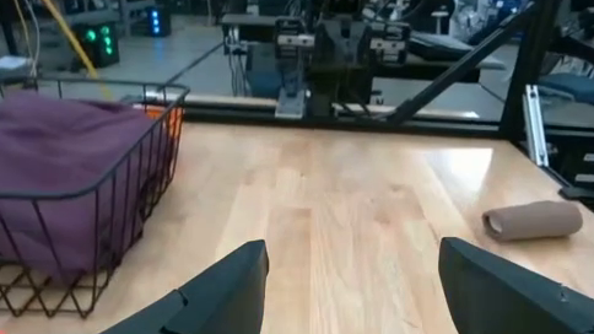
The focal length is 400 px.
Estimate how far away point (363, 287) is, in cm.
36.0
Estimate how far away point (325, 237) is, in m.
0.43
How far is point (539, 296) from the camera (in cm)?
7.0
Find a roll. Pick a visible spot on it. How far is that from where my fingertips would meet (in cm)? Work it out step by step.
Where the fingertips would meet: at (354, 251), depth ≈ 11.0 cm
Roll: at (533, 220), depth ≈ 43.7 cm
Forward = object depth − fingertip depth = 43.7 − 11.0 = 32.7 cm
Right of the fingertips ≈ 22.9 cm
Down from the fingertips ≈ 2.3 cm
Straight-line distance = √(forward² + right² + down²) = √(32.7² + 22.9² + 2.3²) = 40.0 cm
